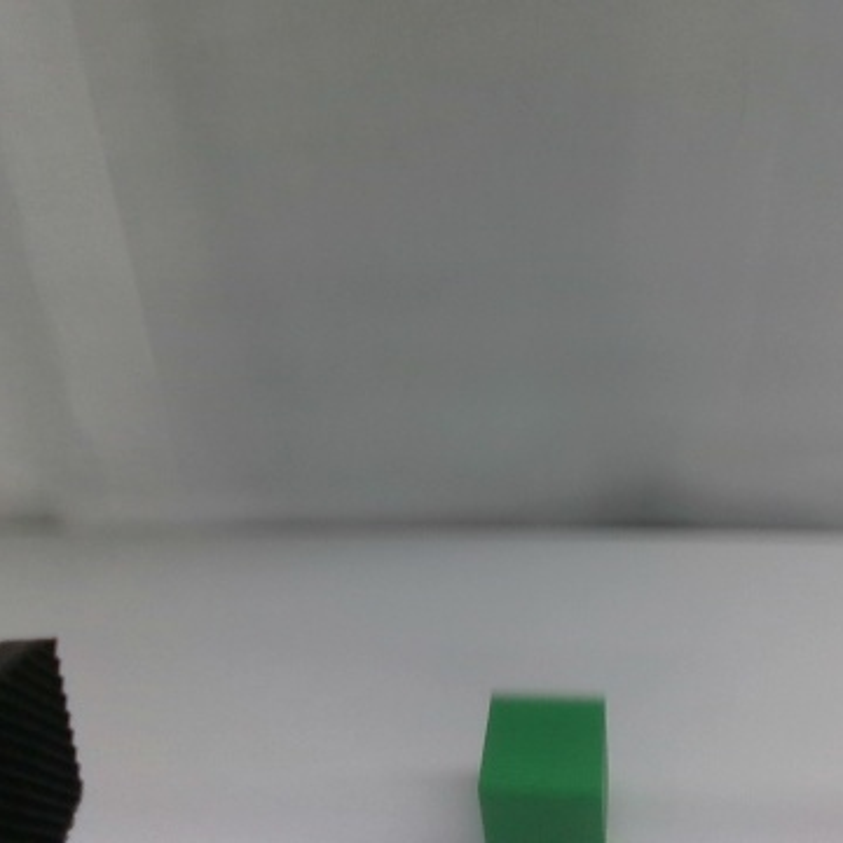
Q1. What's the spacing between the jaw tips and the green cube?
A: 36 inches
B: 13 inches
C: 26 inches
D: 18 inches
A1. B

